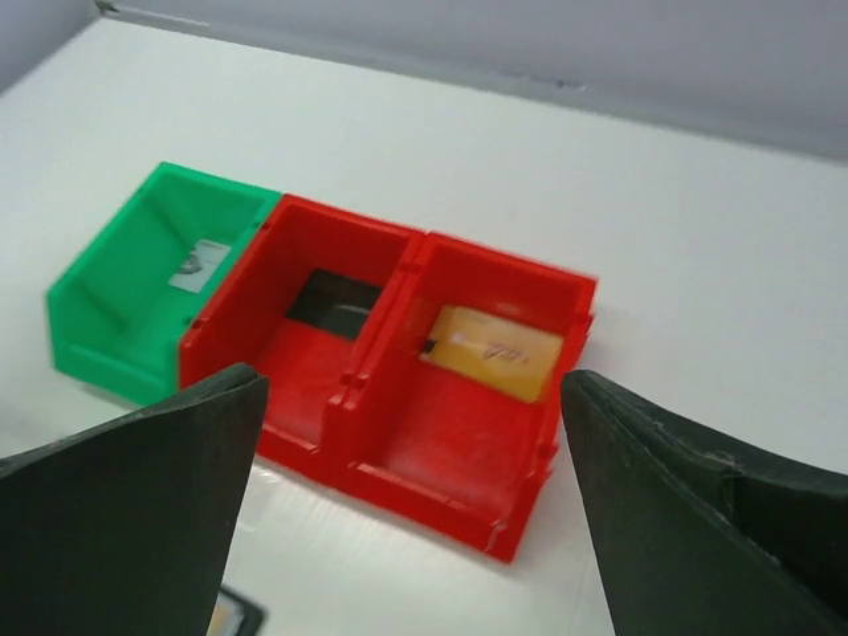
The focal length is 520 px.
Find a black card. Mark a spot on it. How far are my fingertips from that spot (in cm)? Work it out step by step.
Where the fingertips would meet: pixel (415, 383), depth ~ 14.9 cm
Black card: pixel (331, 301), depth ~ 42.0 cm
Forward = object depth - fingertip depth = 42.0 - 14.9 = 27.1 cm
Right of the fingertips ~ -7.2 cm
Down from the fingertips ~ -3.3 cm
Total distance = sqrt(forward**2 + right**2 + down**2) = sqrt(27.1**2 + (-7.2)**2 + (-3.3)**2) = 28.2 cm
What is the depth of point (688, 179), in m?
0.478
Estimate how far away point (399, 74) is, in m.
0.588
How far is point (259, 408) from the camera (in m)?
0.144
